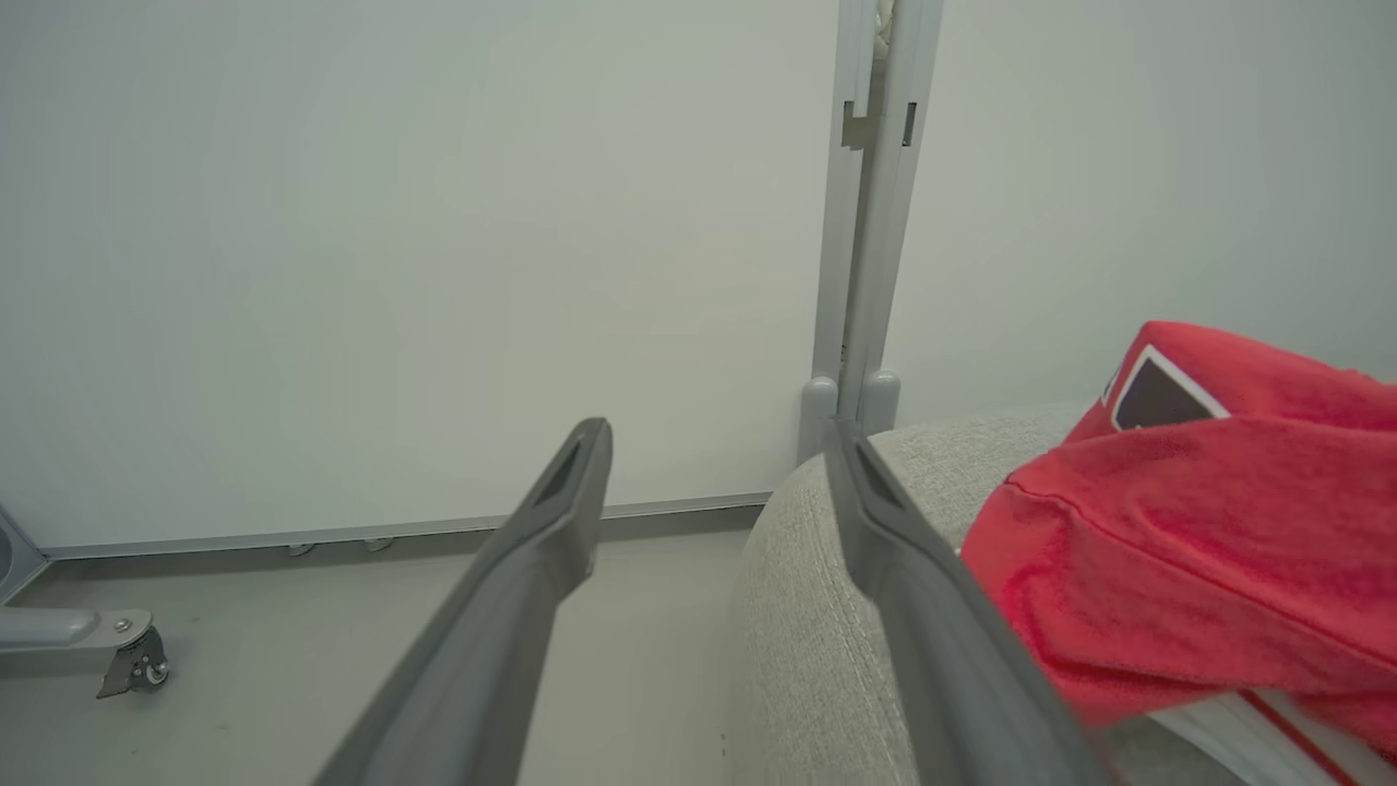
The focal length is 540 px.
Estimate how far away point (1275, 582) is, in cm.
10.7
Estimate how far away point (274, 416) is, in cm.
51.0
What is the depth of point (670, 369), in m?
0.53
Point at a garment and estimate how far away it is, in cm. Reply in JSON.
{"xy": [1181, 549], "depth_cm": 11.8}
